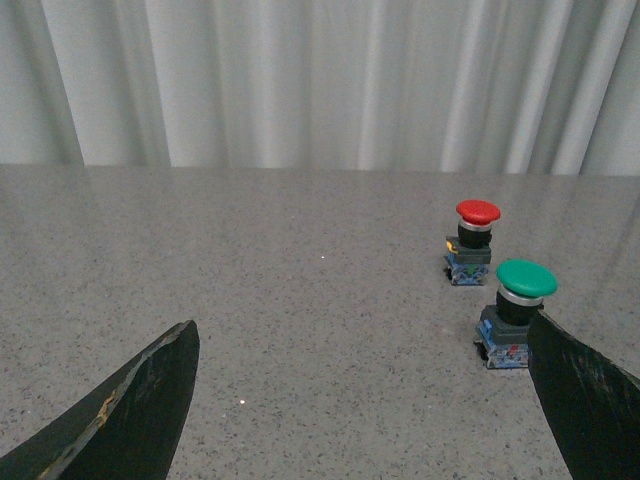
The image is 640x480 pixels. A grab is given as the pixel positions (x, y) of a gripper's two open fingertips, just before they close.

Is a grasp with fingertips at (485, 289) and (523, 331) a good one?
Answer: Yes

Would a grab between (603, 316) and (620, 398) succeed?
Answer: No

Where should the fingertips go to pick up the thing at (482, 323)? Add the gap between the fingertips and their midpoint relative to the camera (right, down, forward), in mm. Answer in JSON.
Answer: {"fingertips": [[472, 294], [563, 324]], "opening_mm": 62, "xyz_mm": [141, 45, 286]}

